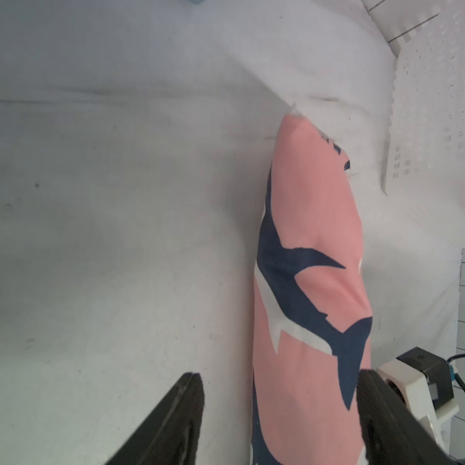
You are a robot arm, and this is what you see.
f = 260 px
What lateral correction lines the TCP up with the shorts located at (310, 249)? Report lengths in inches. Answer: Estimate: 1.1 inches to the right.
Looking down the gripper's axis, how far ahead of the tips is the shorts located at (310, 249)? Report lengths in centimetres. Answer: 7.3 centimetres along the approach axis.
